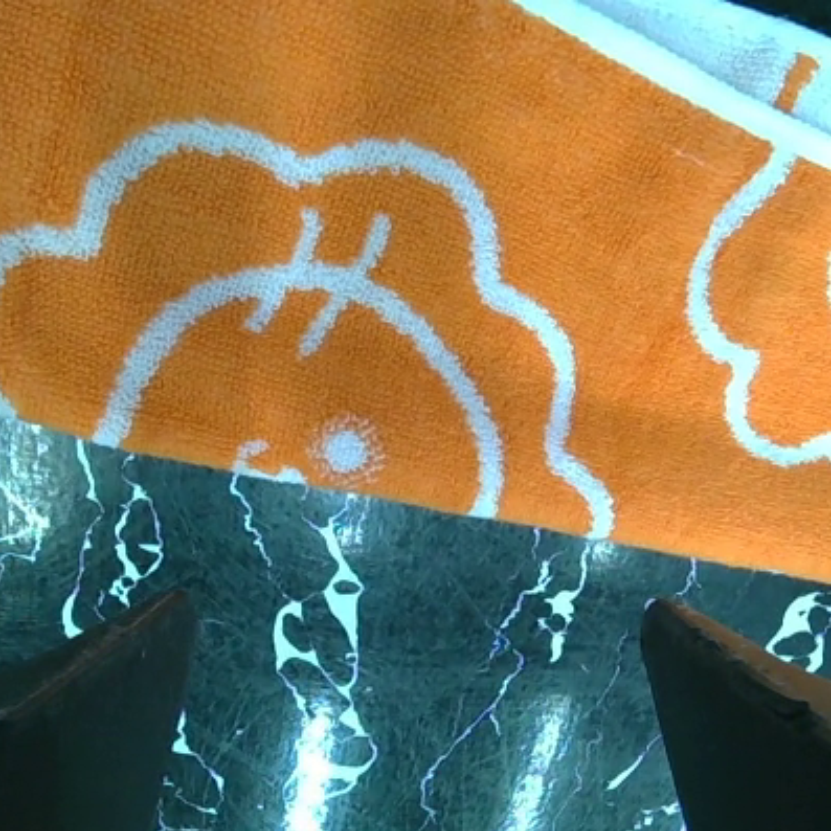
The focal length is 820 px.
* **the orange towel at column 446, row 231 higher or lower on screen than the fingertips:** Higher.
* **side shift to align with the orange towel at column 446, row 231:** 0.5 centimetres right.
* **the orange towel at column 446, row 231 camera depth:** 17.8 centimetres.
